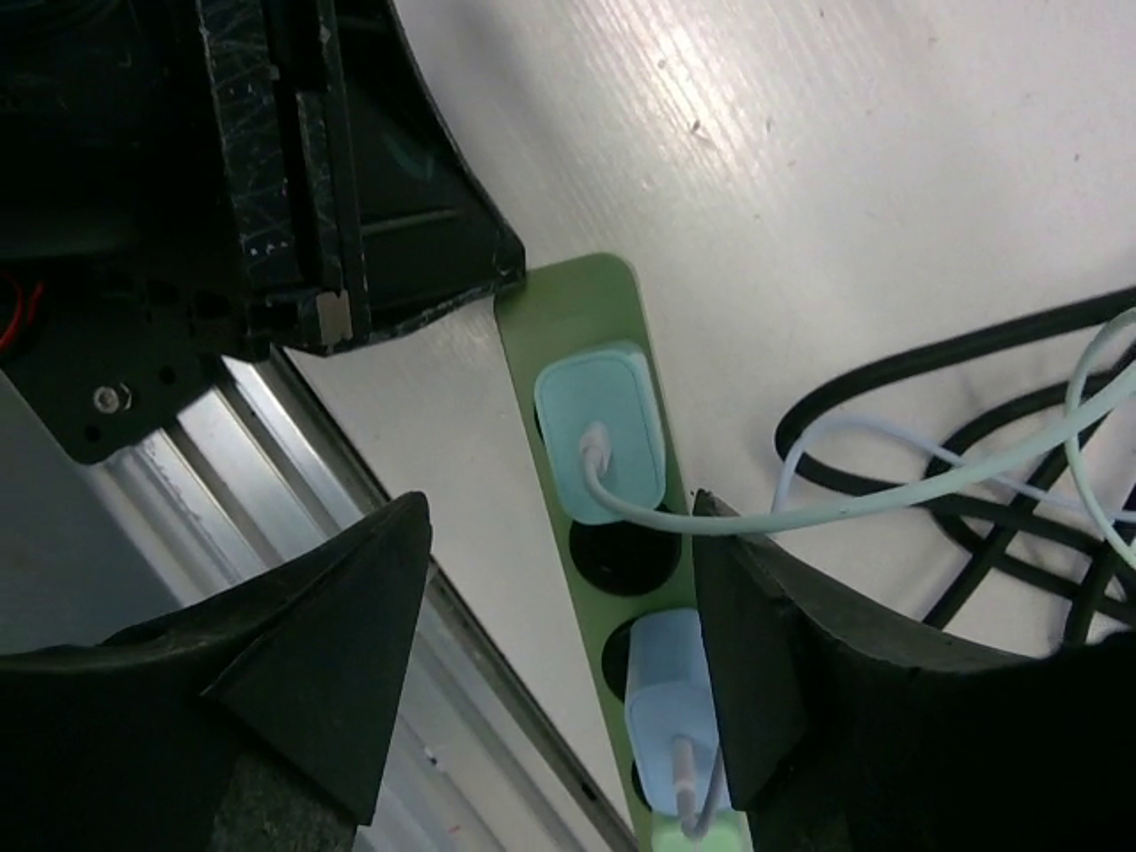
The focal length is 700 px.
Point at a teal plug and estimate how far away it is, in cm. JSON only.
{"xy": [593, 394], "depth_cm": 18.0}
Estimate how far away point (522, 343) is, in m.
0.221
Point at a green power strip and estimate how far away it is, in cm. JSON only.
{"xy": [577, 306], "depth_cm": 21.6}
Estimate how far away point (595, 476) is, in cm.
17.5
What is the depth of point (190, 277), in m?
0.126
